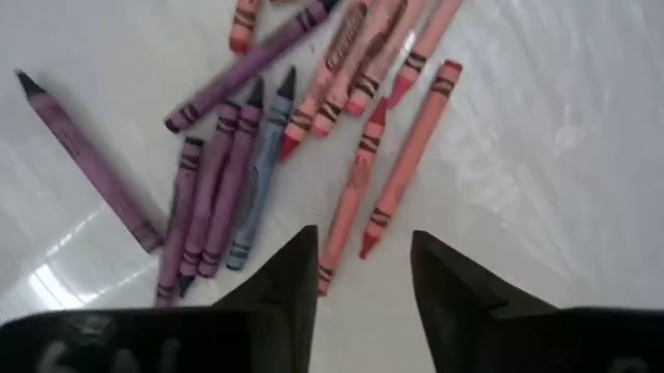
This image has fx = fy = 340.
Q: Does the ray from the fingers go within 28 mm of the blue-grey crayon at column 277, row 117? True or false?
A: false
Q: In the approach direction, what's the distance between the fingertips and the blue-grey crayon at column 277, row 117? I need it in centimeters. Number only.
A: 4.4
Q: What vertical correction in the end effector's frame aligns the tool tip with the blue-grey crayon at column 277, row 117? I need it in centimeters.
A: up 3.4
